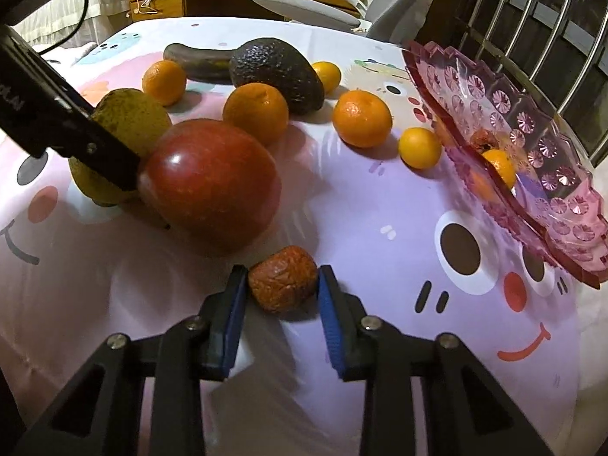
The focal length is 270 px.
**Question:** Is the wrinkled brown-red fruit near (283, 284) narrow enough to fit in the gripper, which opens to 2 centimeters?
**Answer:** No.

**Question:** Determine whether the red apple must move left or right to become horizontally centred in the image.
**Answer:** Right.

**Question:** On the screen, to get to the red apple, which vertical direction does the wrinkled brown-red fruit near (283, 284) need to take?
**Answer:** Up.

